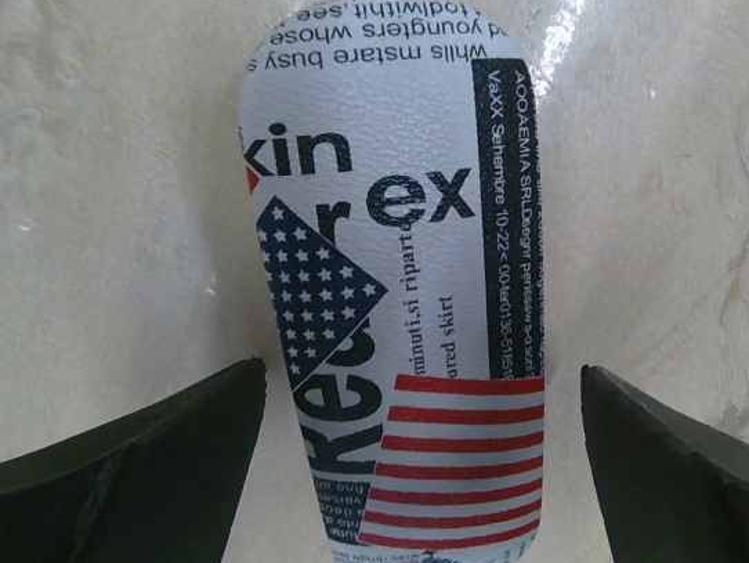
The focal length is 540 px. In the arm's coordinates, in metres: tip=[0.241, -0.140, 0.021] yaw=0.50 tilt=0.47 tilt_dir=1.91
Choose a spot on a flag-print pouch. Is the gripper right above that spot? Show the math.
Flag-print pouch: at (400, 269)
Spot straight below the gripper: (421, 374)
Gap right in the picture ≈ -0.005 m
Gap up in the picture ≈ 0.040 m
Picture right, in the arm's axes = (cos(yaw), sin(yaw)) = (cos(0.50), sin(0.50)) = (0.878, 0.479)
Picture up, in the arm's axes = (-sin(yaw), cos(yaw)) = (-0.479, 0.878)
Move = gap right × picture right + gap up × picture up = -0.005 × (0.878, 0.479) + 0.040 × (-0.479, 0.878) = (-0.024, 0.033) m
Goal = tip + move = (0.241, -0.140) + (-0.024, 0.033) = (0.217, -0.107) m
Distance to move = √((-0.024)² + 0.033²) = 0.041 m
Lined up (within 0.02 m)? 0.041 ≥ 0.02, so no
